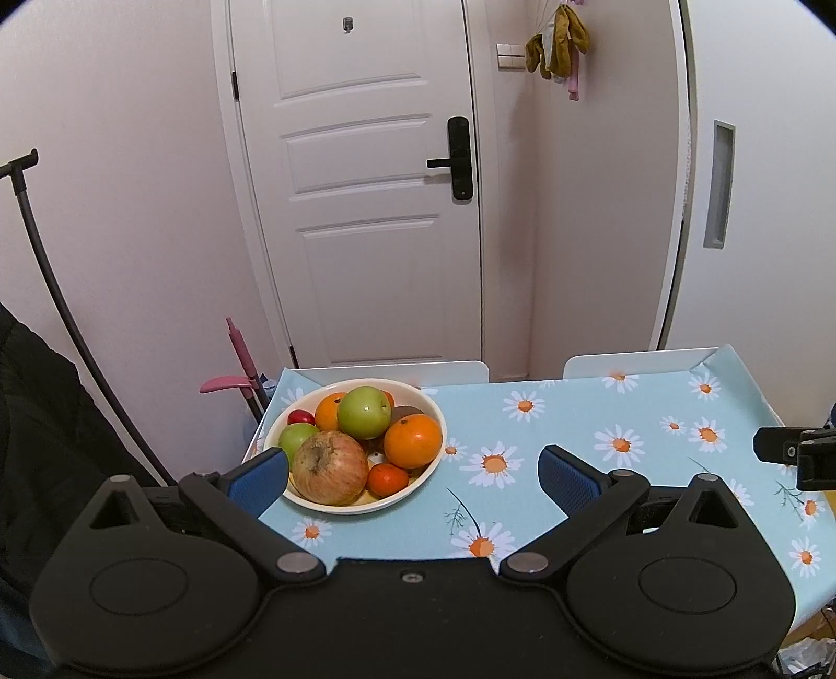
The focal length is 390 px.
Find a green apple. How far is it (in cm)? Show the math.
Location: (364, 411)
Edges: (337, 412), (390, 412)
Apparent size = 390 − 337 = 53 px
True size ≈ 5.4 cm
Distance = focal length × true size / apparent size = 390 × 5.4 / 53 = 39.7 cm
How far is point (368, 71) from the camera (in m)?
0.975
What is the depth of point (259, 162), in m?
1.147
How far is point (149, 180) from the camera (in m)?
0.738
